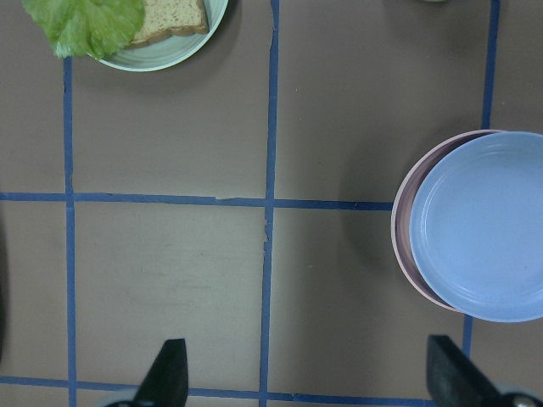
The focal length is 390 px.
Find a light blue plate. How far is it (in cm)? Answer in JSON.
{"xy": [476, 226], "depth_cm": 44.6}
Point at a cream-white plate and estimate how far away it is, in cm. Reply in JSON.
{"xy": [155, 57], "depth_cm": 44.7}
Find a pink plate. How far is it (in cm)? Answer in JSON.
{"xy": [408, 190], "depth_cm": 44.4}
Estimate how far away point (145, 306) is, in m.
0.485
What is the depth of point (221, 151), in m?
0.462
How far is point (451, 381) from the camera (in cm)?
12.5
